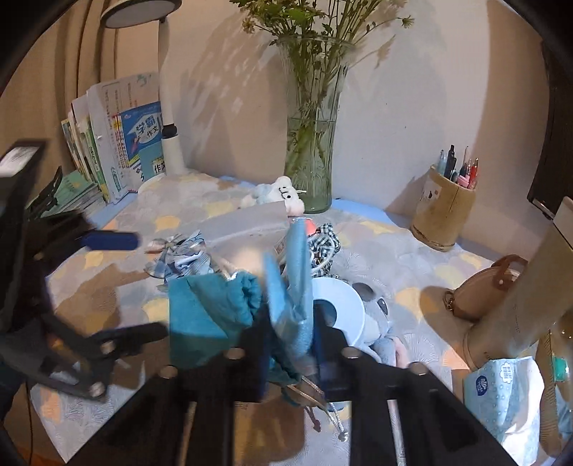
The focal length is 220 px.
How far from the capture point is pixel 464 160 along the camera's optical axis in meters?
0.269

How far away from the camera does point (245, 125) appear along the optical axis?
39.3cm

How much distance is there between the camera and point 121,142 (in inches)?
13.29

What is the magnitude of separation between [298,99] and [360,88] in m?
0.114

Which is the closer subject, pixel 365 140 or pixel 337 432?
pixel 337 432

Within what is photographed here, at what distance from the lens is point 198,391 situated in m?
0.061

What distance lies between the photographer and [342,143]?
350 millimetres

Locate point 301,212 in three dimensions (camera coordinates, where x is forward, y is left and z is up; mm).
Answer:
(316, -17, 59)

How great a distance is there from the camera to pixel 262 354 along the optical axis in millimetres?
78

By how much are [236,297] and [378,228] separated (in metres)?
0.282

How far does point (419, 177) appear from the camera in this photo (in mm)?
332

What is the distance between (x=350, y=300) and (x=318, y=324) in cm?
5.6

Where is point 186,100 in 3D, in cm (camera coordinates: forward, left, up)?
(38.6, 24.0, 36.0)

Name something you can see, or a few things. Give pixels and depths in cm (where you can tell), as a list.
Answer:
- patterned tablecloth [412,251]: 29.1 cm
- glass vase [312,143]
- wall [412,108]: 26.1 cm

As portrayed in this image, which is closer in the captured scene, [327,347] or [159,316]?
[327,347]

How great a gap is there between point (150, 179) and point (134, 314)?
1.298ft

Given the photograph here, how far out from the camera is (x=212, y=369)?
2.79 inches

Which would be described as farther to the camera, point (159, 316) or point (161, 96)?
point (161, 96)
